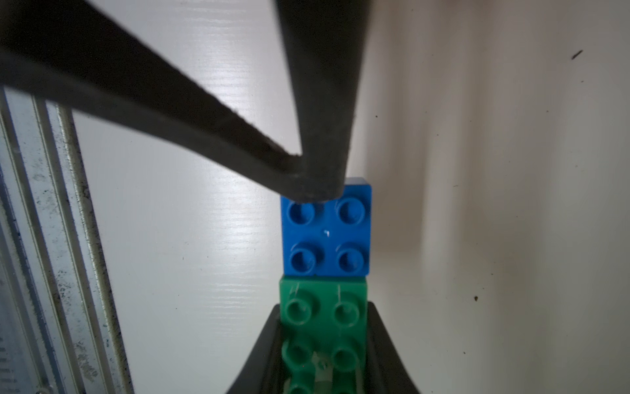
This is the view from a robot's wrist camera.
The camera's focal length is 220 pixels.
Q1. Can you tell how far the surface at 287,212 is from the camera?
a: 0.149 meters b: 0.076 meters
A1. b: 0.076 meters

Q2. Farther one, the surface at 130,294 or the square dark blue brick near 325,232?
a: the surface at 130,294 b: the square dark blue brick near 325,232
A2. a: the surface at 130,294

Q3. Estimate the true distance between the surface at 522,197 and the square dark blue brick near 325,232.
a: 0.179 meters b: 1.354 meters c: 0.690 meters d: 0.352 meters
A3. a: 0.179 meters

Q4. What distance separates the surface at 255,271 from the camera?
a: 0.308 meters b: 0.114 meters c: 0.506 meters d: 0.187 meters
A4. d: 0.187 meters

